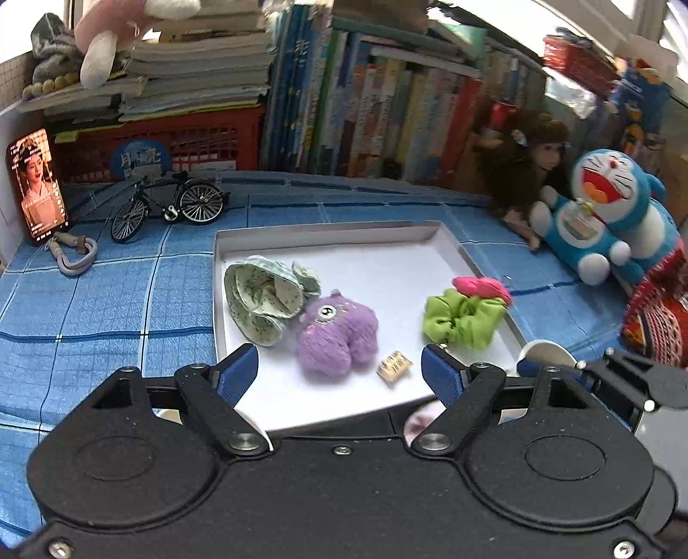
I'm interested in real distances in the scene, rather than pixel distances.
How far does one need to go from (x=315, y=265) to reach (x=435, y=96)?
1.232 ft

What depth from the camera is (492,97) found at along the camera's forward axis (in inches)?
19.56

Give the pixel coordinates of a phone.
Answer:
[37,185]

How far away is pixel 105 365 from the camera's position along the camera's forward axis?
23.2 centimetres

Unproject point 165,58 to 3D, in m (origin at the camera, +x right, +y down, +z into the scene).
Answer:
(-0.223, -0.269, 0.293)

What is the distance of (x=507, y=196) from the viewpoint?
52.0cm

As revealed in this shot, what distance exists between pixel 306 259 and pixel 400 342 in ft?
0.477

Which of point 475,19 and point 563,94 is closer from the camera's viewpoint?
point 475,19

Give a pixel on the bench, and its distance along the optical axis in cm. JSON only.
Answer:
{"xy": [108, 301], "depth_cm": 27.7}

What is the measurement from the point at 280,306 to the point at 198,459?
0.754 feet

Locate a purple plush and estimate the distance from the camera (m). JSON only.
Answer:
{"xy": [338, 333], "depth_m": 0.273}

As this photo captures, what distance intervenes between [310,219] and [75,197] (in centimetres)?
38.1

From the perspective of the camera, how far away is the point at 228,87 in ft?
1.161

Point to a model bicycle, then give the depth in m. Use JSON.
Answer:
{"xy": [168, 209], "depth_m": 0.375}

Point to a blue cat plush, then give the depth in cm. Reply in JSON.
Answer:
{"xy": [611, 215], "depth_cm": 38.7}

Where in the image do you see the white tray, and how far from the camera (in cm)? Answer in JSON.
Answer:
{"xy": [327, 234], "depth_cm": 38.9}

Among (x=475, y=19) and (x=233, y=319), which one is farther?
(x=475, y=19)

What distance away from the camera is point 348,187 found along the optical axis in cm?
51.0

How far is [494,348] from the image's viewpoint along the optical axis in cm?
31.5

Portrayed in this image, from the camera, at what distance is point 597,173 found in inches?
15.78

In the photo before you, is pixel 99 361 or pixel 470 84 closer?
pixel 99 361

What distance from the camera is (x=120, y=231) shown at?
0.350 m

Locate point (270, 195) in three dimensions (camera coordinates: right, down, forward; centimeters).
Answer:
(-10.7, -11.3, 46.5)
